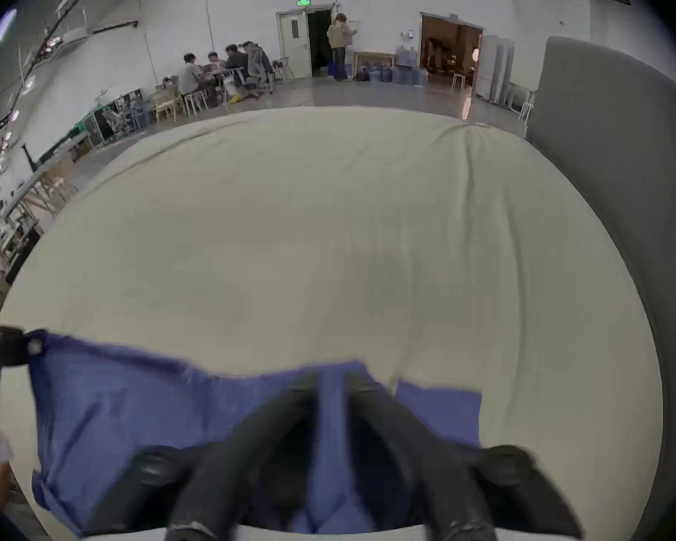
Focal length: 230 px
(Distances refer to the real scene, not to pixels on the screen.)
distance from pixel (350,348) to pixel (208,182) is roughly 42.2 centimetres
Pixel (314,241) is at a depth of 28.9 centimetres.
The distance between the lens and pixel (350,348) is 20.6 centimetres.
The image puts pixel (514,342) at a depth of 19.8 centimetres.
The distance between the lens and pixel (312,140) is 50.2 centimetres.
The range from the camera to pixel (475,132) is 59.5 centimetres.
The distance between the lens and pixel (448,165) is 42.2 centimetres.
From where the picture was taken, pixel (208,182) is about 40.5 centimetres away.
